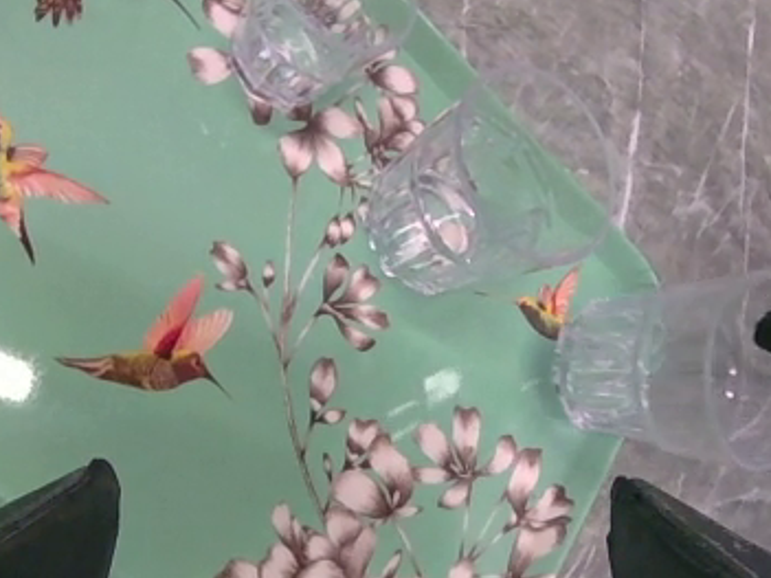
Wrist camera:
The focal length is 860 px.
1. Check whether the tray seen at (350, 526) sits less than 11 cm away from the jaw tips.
No
